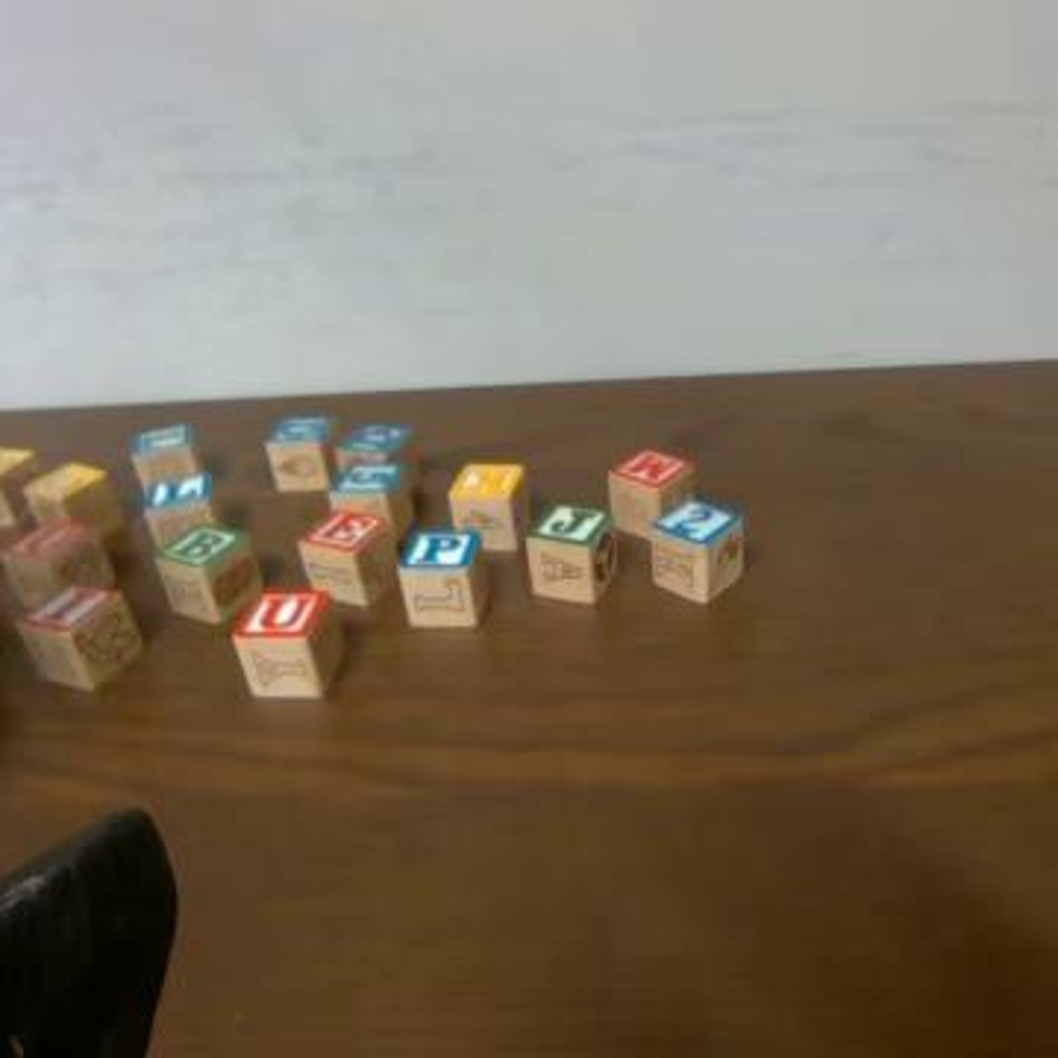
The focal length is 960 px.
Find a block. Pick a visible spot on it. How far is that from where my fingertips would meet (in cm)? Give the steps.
Where the fingertips would meet: at (623, 874), depth ≈ 9.5 cm
Block: at (286, 636), depth ≈ 35.9 cm
Forward = object depth - fingertip depth = 35.9 - 9.5 = 26.4 cm
Right of the fingertips ≈ -12.7 cm
Down from the fingertips ≈ 0.7 cm
Distance = √(forward² + right² + down²) = √(26.4² + (-12.7)² + 0.7²) = 29.3 cm
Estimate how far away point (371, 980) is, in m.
0.27
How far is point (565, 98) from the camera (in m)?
0.54
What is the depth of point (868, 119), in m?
0.54
